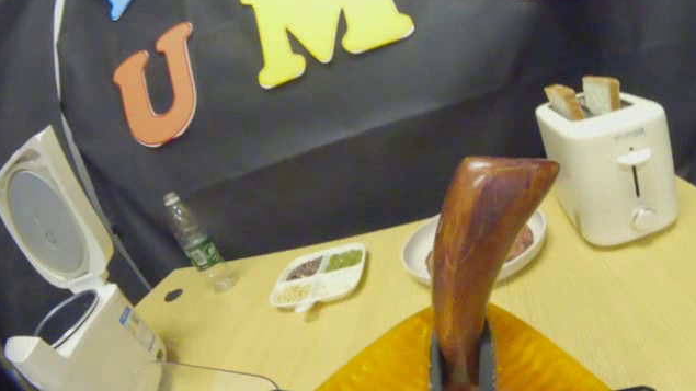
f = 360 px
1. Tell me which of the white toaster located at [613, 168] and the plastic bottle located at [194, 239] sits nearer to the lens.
The closer one is the white toaster.
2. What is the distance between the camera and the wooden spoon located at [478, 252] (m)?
Depth: 0.081 m.
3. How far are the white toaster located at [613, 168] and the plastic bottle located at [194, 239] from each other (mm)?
Roughly 685 mm.
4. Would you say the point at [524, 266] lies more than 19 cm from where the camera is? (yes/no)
yes
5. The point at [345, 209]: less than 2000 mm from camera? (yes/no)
yes
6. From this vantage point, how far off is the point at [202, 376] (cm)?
The depth is 40.2 cm.
